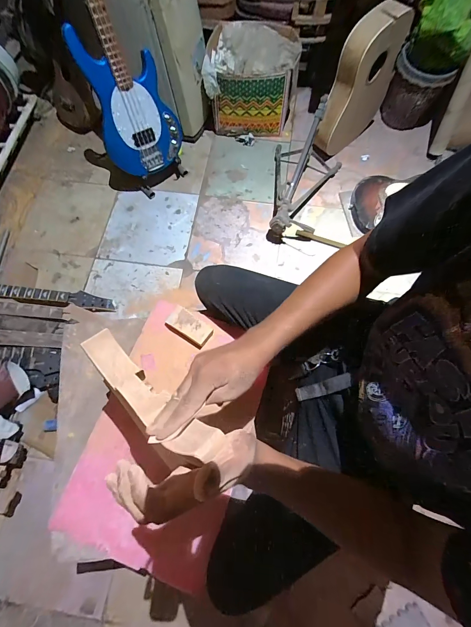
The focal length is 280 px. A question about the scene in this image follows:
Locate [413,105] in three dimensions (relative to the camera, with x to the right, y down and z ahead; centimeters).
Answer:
(81.0, -94.6, 129.2)

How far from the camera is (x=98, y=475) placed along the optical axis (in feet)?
2.008

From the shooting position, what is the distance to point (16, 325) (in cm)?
106.0

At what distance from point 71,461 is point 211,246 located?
928 millimetres

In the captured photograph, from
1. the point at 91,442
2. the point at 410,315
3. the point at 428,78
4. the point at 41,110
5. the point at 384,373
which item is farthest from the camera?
the point at 41,110

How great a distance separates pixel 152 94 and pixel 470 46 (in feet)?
4.082

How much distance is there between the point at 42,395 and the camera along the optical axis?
1.047 meters

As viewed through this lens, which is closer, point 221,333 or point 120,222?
point 221,333

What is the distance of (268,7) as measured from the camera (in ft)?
4.059

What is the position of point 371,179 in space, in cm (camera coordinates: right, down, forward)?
(62.9, -61.9, 131.6)

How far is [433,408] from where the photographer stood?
313mm

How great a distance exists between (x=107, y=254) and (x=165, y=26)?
0.865 meters

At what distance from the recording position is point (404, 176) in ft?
4.592

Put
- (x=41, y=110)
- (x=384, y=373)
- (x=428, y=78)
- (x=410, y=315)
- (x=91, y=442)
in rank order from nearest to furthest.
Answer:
(x=410, y=315) < (x=384, y=373) < (x=91, y=442) < (x=428, y=78) < (x=41, y=110)

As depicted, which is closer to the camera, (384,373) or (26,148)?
(384,373)

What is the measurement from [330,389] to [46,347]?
1.010 metres

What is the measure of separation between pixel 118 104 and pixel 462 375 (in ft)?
4.296

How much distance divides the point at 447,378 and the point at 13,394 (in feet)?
3.874

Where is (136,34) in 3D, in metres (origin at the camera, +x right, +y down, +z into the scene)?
(-0.357, -1.012, 1.035)

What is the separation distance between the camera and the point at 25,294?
3.634ft

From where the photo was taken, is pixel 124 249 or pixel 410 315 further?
pixel 124 249

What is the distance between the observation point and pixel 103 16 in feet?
2.922

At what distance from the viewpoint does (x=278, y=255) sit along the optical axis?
4.123ft
